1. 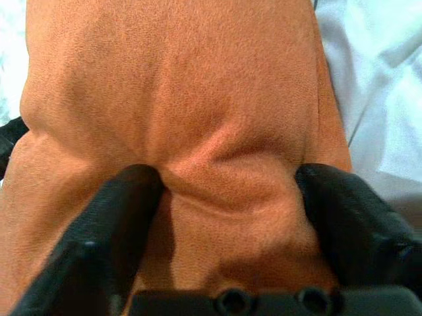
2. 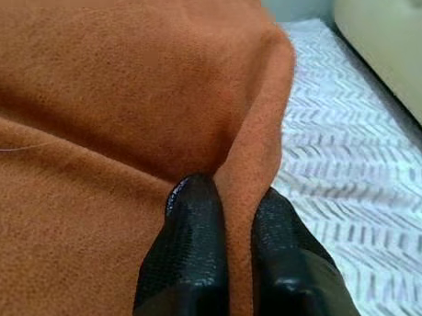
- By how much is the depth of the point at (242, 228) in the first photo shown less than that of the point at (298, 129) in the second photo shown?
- 49.5 cm
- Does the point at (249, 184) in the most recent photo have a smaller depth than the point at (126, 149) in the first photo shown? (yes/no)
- Yes
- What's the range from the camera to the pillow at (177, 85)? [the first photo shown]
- About 8.4 cm
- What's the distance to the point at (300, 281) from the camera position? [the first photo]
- About 8.0 cm
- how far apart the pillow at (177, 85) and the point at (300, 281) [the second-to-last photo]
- About 7.1 cm
